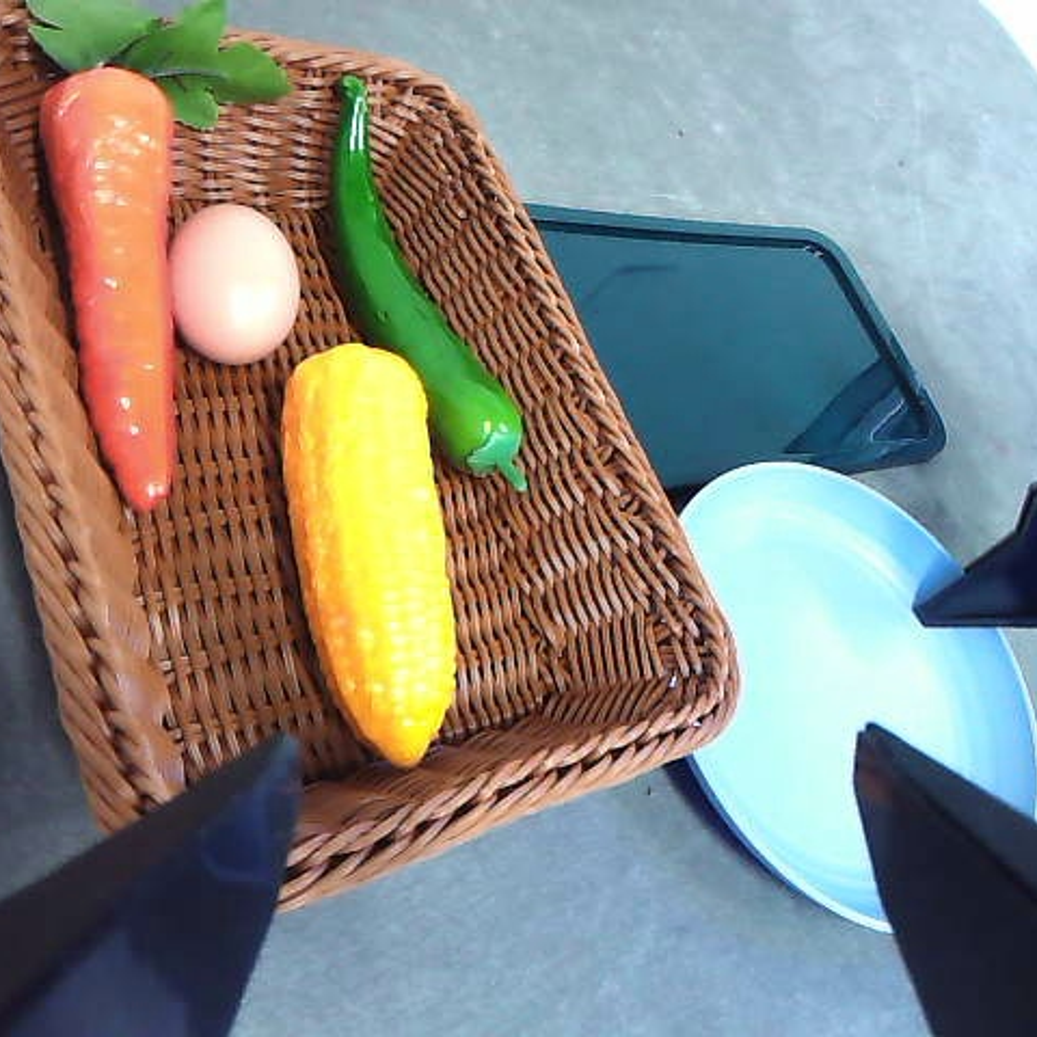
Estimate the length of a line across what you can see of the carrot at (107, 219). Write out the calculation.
Physical size ≈ 12.7 cm
Edge pixels: (106, 67), (111, 465)
Size in pixels = √((111 - 106)² + (465 - 67)²) = 398 px
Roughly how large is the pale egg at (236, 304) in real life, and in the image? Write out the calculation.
Physical size ≈ 5.4 cm
Edge pixels: (227, 203), (242, 362)
Size in pixels = √((242 - 227)² + (362 - 203)²) = 160 px
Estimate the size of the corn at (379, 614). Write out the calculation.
Physical size ≈ 13.3 cm
Edge pixels: (342, 347), (401, 764)
Size in pixels = √((401 - 342)² + (764 - 347)²) = 421 px
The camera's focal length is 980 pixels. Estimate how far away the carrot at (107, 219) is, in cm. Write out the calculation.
Distance = focal length · physical size / size in pixels = 980 · 12.7 / 398 = 31.3 cm
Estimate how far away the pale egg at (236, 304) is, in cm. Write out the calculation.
Distance = focal length · physical size / size in pixels = 980 · 5.4 / 160 = 33.1 cm
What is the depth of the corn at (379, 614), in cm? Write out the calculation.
Distance = focal length · physical size / size in pixels = 980 · 13.3 / 421 = 31.0 cm
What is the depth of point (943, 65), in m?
0.90
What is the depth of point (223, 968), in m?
0.10
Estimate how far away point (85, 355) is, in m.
0.30
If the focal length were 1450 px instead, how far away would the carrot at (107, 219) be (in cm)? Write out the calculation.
Distance = focal length · physical size / size in pixels = 1450 · 12.7 / 398 = 46.3 cm
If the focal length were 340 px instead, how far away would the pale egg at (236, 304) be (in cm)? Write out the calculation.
Distance = focal length · physical size / size in pixels = 340 · 5.4 / 160 = 11.5 cm
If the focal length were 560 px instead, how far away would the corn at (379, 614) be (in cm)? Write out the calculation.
Distance = focal length · physical size / size in pixels = 560 · 13.3 / 421 = 17.7 cm
